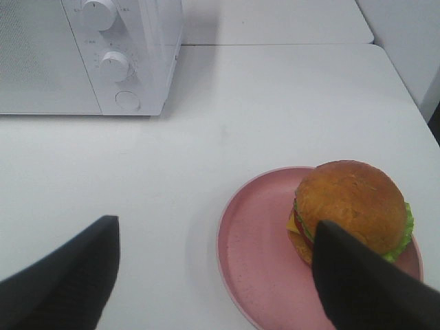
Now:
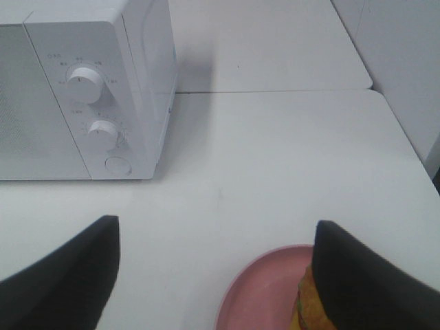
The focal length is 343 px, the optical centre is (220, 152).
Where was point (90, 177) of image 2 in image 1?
[101, 112]
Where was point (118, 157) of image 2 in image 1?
[128, 91]
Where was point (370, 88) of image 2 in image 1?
[371, 42]
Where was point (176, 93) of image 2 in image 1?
[182, 44]
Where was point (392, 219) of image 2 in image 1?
[385, 152]
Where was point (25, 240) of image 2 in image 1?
[41, 166]
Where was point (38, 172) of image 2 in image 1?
[52, 106]
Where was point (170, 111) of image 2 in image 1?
[176, 58]
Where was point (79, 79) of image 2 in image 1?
[94, 4]
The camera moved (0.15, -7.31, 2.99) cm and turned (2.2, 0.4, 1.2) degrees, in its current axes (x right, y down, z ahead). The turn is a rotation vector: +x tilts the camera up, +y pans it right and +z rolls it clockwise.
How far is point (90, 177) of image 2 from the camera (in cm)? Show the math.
In image 1: (101, 112)
Lens distortion: small
With the camera's turn undone = (101, 112) rotated by (-2.2, -0.4, -1.2) degrees = (98, 128)
Shift in y = 128 - 177 = -49 px
Pixels from centre = 128 - 152 = -24 px
Depth = (focal length * move down - pixels from centre * move ahead) / shift = (343 * (-7.31) - (-24) * 2.99) / (-49) = (-2507.33 - (-71.76)) / (-49) = -2435.57 / (-49) = 49.7 cm
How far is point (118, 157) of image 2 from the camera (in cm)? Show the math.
In image 1: (128, 91)
Lens distortion: small
With the camera's turn undone = (128, 91) rotated by (-2.2, -0.4, -1.2) degrees = (125, 106)
Shift in y = 106 - 157 = -51 px
Pixels from centre = 106 - 152 = -46 px
Depth = (focal length * move down - pixels from centre * move ahead) / shift = (343 * (-7.31) - (-46) * 2.99) / (-51) = (-2507.33 - (-137.54)) / (-51) = -2369.79 / (-51) = 46.5 cm
